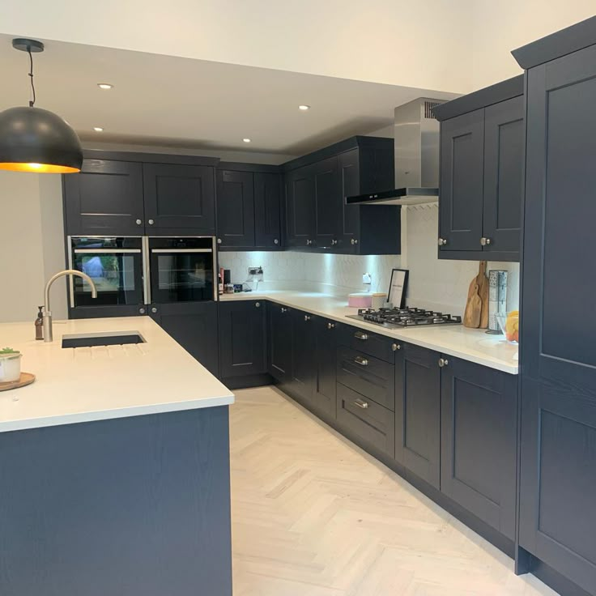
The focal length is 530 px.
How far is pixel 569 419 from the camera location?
199cm

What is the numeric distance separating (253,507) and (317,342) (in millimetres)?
1550

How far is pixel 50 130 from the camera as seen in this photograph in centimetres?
210

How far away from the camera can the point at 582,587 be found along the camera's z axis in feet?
6.46

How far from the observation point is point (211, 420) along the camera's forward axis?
186cm

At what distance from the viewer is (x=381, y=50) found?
3104mm

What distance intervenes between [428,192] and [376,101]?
75 centimetres

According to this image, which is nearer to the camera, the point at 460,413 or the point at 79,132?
the point at 460,413

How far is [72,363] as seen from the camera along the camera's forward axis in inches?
94.1

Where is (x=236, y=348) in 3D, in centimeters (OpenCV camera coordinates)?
(-59, 49, 510)

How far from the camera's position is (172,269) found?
4797 mm

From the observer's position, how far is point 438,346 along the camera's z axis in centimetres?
269

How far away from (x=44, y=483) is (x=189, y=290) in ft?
10.7

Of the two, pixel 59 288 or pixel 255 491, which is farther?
pixel 59 288

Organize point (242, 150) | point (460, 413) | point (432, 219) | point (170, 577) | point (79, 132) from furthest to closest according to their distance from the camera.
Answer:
point (242, 150), point (79, 132), point (432, 219), point (460, 413), point (170, 577)

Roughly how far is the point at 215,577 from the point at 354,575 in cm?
71

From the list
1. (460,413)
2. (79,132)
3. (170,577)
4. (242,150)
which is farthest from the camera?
(242,150)

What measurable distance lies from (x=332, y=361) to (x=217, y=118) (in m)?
2.02

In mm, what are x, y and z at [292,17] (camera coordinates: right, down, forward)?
(-28, -1513, 2867)

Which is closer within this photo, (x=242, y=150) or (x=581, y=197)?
(x=581, y=197)

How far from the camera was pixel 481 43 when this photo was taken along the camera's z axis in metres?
3.32

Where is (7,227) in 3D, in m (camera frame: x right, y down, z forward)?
(-2.58, -0.62, 4.73)

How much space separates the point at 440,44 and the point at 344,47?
69 cm
